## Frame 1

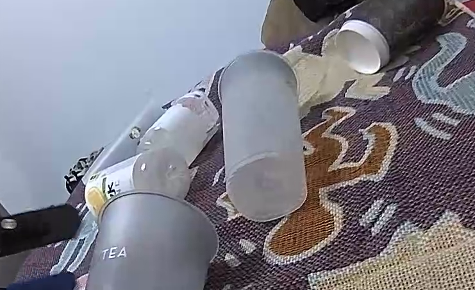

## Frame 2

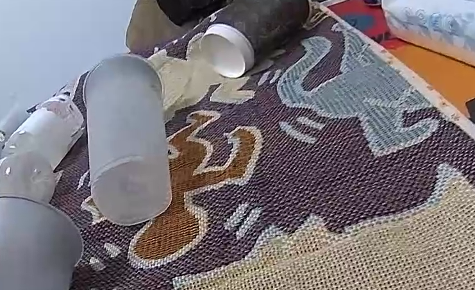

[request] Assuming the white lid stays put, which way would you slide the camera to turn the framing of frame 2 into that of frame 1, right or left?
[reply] left
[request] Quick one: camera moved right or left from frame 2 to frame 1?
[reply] left
